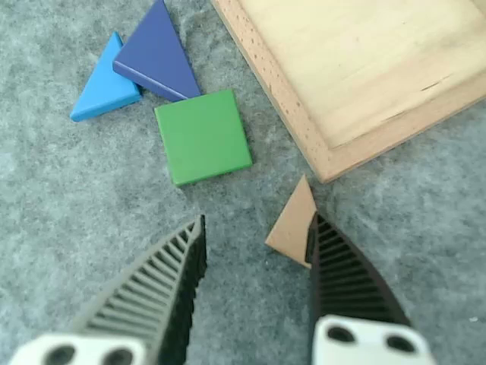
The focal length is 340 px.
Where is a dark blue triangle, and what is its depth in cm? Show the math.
Pixel: (153, 60)
Edge pixels: (117, 72), (181, 46)
Span in pixels = sqrt((181 - 117)**2 + (72 - 46)**2) = 69 px
True span ~ 2.9 cm
Distance from the camera = focal length * true span / span in pixels = 340 * 2.9 / 69 = 14.3 cm
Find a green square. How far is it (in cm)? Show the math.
Pixel: (201, 128)
Edge pixels: (192, 98), (213, 175)
Span in pixels = sqrt((213 - 192)**2 + (175 - 98)**2) = 80 px
True span ~ 3.1 cm
Distance from the camera = focal length * true span / span in pixels = 340 * 3.1 / 80 = 13.2 cm
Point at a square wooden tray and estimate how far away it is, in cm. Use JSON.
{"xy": [358, 75], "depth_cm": 14.7}
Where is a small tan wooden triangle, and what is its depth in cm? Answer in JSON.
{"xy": [287, 237], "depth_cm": 13.0}
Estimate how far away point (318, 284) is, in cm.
9.7
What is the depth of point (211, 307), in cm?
13.7
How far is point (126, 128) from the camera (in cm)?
14.9
